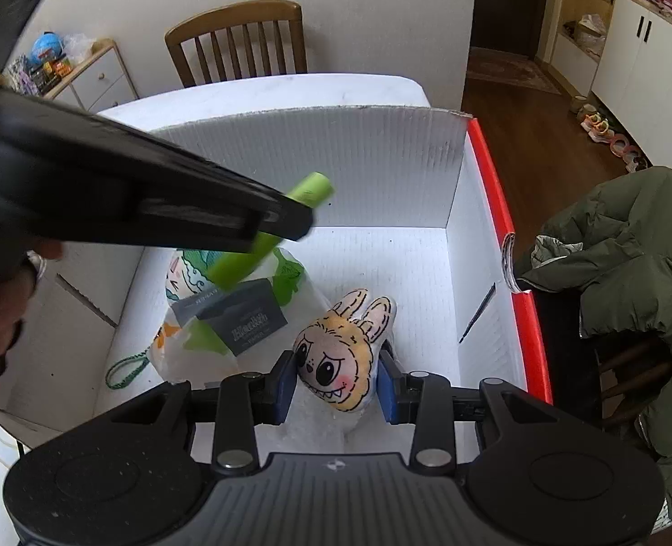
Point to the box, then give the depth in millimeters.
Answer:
(488,167), 155 millimeters

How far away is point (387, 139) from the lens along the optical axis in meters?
0.203

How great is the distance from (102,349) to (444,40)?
4.059ft

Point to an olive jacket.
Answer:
(632, 284)

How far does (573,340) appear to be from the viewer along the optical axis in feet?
1.625

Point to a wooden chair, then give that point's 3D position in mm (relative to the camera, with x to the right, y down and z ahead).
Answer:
[236,14], at (-300, -785, 774)

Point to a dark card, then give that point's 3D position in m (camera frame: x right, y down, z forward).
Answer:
(234, 311), at (-0.058, 0.022, 0.187)

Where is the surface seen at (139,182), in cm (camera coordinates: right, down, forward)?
(-4.0, -1.9, 5.9)

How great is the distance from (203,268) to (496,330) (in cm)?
17.3

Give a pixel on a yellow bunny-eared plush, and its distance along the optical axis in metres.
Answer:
[343, 352], 0.132 metres

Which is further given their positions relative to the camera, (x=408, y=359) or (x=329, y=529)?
(x=408, y=359)

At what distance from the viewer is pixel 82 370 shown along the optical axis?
0.195m

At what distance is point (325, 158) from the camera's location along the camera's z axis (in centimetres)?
22.0

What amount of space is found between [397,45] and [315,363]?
3.857 feet

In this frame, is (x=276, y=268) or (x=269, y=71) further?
(x=269, y=71)

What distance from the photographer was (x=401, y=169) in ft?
0.727

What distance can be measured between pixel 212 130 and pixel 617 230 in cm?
54.9

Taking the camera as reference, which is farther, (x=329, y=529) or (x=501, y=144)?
(x=501, y=144)

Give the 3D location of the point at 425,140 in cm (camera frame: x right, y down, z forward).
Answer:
(5.7, -8.5, 19.9)

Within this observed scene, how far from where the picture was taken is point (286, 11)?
29.61 inches

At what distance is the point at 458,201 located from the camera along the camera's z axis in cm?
22.2

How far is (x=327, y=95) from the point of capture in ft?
1.314
